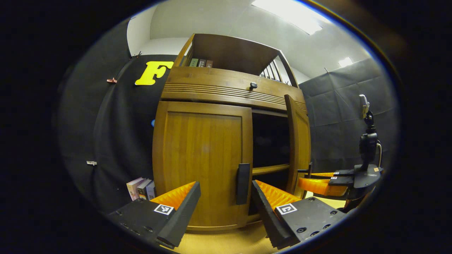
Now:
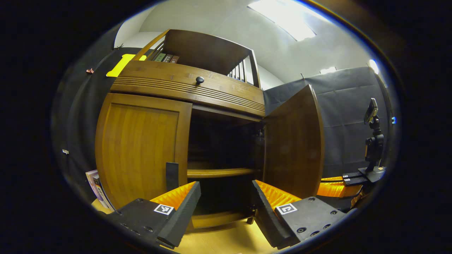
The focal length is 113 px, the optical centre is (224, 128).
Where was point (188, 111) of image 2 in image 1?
[249, 115]
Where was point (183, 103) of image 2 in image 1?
[243, 108]
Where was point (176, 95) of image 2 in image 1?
[235, 100]
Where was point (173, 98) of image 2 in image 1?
[233, 103]
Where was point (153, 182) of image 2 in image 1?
[220, 185]
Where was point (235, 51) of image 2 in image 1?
[264, 52]
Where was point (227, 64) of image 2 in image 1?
[259, 66]
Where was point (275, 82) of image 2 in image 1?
[301, 78]
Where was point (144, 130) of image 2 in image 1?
[211, 136]
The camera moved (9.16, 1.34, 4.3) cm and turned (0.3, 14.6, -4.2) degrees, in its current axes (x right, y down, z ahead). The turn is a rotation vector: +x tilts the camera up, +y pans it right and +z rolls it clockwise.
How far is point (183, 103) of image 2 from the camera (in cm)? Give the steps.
Same point in image 1: (243, 108)
Lens distortion: too large to triangulate
Depth ~ 28.8 cm
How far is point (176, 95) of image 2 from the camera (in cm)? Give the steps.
Same point in image 1: (235, 100)
Lens distortion: too large to triangulate
Depth ~ 28.0 cm
